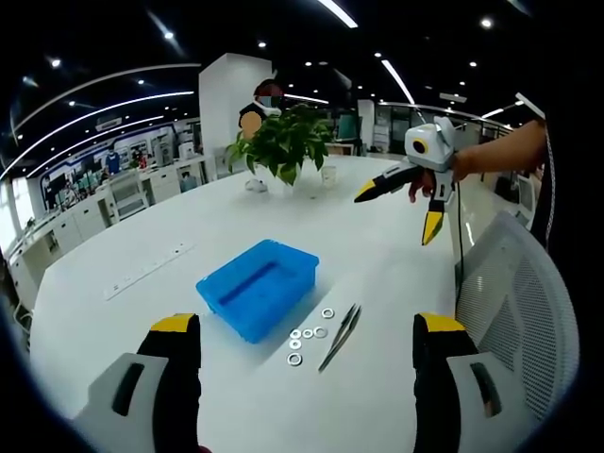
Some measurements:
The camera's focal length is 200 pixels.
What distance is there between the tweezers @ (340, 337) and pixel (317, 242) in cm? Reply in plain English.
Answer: The direct distance between the tweezers @ (340, 337) and pixel (317, 242) works out to 25 cm.
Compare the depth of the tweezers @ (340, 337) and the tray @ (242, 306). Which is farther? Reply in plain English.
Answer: Measured from the camera, the farther of the tweezers @ (340, 337) and the tray @ (242, 306) is the tray.
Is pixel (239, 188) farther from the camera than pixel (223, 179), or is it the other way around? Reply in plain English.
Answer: Checking pixel (239, 188) against pixel (223, 179), the farther from the camera turns out to be pixel (223, 179).
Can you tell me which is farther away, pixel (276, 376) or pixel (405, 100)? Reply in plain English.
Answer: Of pixel (276, 376) and pixel (405, 100), the one with the larger depth is pixel (405, 100).
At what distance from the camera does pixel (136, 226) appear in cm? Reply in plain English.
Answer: The camera is separated from pixel (136, 226) by 58 cm.
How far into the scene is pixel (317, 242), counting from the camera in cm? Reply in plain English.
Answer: Measured from the camera, pixel (317, 242) is 46 cm away.
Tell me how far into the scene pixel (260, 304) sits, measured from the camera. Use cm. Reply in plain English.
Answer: The distance from the camera to pixel (260, 304) is 29 cm.
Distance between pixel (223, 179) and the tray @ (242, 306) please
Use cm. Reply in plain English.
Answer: Pixel (223, 179) and the tray @ (242, 306) sit about 98 cm from each other.
